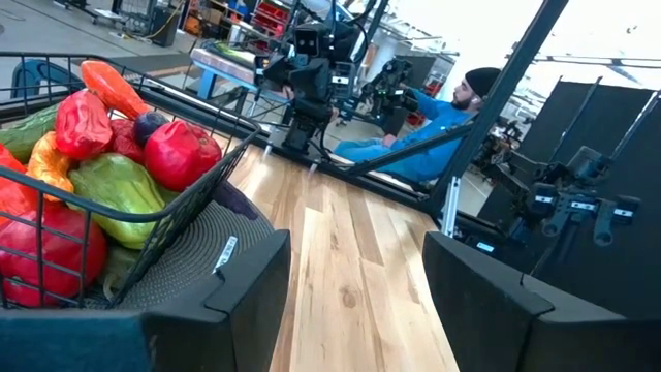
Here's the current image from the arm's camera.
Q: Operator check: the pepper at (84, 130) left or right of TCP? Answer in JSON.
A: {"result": "left"}
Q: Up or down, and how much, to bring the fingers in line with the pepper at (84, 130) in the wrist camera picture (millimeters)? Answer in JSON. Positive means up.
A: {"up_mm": 8}
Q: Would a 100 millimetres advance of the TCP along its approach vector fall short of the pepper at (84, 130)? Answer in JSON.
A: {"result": true}
